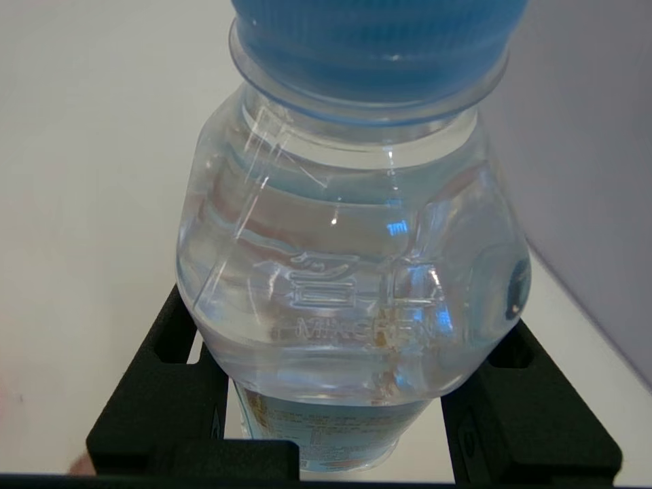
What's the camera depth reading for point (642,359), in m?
around 0.316 m
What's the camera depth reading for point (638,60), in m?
around 0.277 m
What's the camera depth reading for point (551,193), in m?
around 0.357 m
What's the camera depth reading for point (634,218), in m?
around 0.301 m
